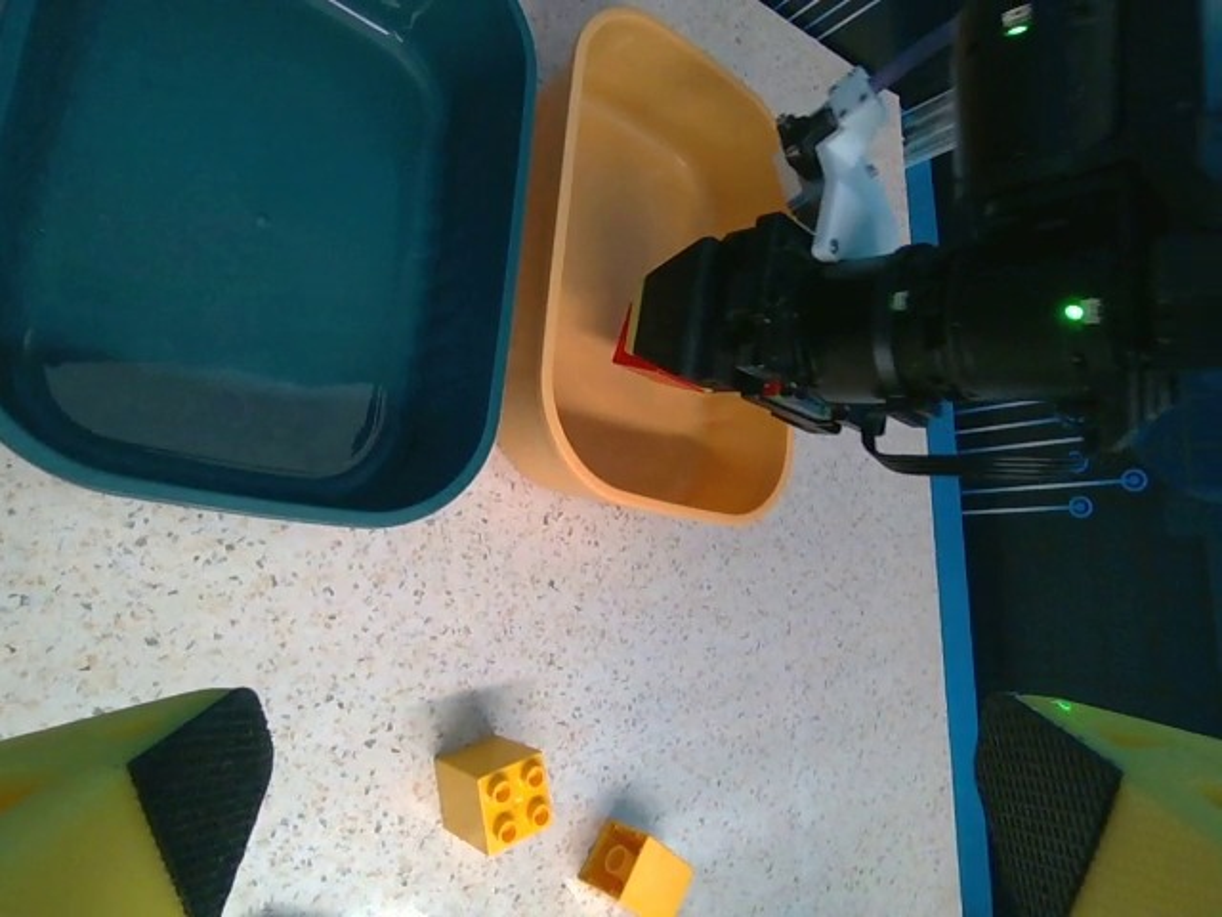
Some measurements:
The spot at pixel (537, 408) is 2.3 inches above the tabletop.
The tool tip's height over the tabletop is 9.2 inches.
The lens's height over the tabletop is 12.1 inches.
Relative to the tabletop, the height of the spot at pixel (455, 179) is 0.8 inches.
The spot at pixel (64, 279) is 0.0 inches above the tabletop.
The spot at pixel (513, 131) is 2.4 inches above the tabletop.
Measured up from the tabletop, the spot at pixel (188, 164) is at 0.0 inches.
